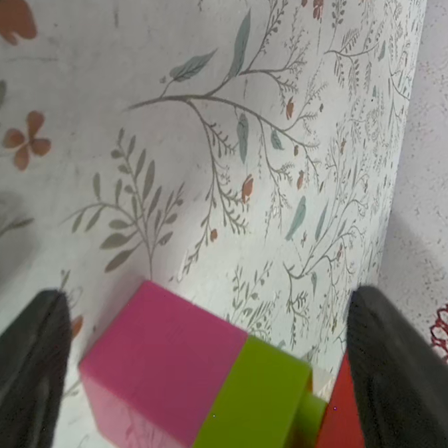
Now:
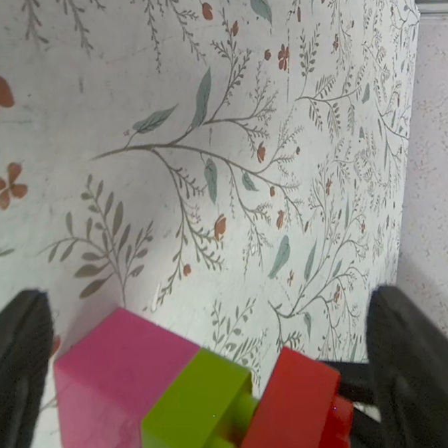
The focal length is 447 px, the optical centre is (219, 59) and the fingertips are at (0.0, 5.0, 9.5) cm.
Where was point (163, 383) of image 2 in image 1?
[214, 381]
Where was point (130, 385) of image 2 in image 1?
[170, 380]
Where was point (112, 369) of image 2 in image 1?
[148, 361]
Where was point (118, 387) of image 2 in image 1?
[158, 385]
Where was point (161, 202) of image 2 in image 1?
[193, 161]
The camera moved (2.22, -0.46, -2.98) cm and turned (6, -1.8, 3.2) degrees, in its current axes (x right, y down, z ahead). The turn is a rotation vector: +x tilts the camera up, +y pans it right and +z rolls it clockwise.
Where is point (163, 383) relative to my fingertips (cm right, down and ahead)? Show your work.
In image 1: (214, 381)
Lens distortion: small
Without the rotation = (214, 381) rotated by (-6, 1.8, -3.2) degrees = (249, 458)
Disparity in x = 249 - 163 = 86 px
Pixels from centre = 249 - 219 = 30 px
Depth = (focal length * move right - pixels from centre * move ahead) / disparity = (447 * 2.22 - 30 * (-2.98)) / 86 = (992.34 - (-89.4)) / 86 = 1081.74 / 86 = 12.6 cm
Right of the camera: about -1.5 cm
Down from the camera: about 8.6 cm
Offset = (right, down, depth) - fingertips = (-1.5, 8.6, 12.6) - (0.0, 5.0, 9.5) = (-1.5, 3.6, 3.1) cm
Between the fingers? no
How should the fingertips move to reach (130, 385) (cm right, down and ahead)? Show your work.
In image 1: (170, 380)
Lens distortion: small
Without the rotation = (170, 380) rotated by (-6, 1.8, -3.2) degrees = (201, 458)
Disparity in y = 458 - 385 = 73 px
Pixels from centre = 458 - 59 = 399 px
Depth = (focal length * move down - pixels from centre * move ahead) / disparity = (447 * (-0.46) - 399 * (-2.98)) / 73 = (-205.62 - (-1189.02)) / 73 = 983.4 / 73 = 13.5 cm
Right of the camera: about -2.7 cm
Down from the camera: about 9.2 cm
Offset = (right, down, depth) - fingertips = (-2.7, 9.2, 13.5) - (0.0, 5.0, 9.5) = (-2.7, 4.2, 4.0) cm
Between the fingers? no
